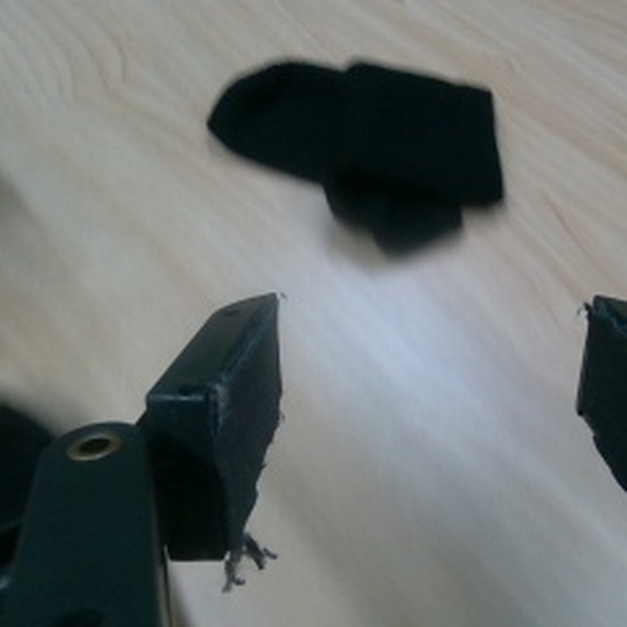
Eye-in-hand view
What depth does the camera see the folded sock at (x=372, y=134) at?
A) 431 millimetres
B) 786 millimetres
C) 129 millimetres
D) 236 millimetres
D
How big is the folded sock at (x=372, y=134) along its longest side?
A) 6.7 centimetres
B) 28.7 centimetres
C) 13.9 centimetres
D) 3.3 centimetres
C
